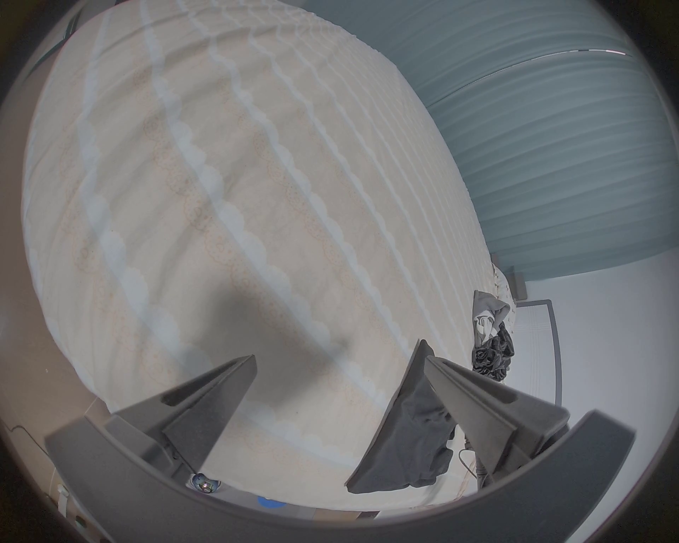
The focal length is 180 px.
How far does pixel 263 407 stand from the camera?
10.6 centimetres

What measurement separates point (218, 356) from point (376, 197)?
0.791 feet

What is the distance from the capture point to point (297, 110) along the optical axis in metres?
0.169

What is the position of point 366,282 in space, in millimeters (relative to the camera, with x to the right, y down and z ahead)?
(31, 13, 197)

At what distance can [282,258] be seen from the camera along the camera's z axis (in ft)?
0.455

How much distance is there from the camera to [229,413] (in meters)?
0.063

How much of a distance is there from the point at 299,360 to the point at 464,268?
55.4 centimetres

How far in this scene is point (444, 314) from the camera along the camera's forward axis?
329 mm

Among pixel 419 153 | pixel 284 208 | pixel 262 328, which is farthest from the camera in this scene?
pixel 419 153

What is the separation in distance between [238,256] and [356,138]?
236 millimetres

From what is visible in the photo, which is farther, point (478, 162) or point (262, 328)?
point (478, 162)

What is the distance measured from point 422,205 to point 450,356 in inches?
12.62

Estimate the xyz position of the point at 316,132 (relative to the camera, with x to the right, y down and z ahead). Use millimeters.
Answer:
(-25, -163, 183)

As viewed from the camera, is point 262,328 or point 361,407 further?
point 361,407

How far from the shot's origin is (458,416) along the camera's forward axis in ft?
0.191

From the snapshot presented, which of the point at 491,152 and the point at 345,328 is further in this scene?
the point at 491,152

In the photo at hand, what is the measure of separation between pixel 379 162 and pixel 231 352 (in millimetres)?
303

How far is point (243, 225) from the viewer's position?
122 mm

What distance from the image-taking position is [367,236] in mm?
210

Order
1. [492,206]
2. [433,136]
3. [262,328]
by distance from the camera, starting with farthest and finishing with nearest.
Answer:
[492,206] > [433,136] > [262,328]

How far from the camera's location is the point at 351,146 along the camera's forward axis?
0.723 ft

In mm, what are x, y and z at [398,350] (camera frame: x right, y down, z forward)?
(77, 100, 216)

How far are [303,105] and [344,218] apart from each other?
157 millimetres
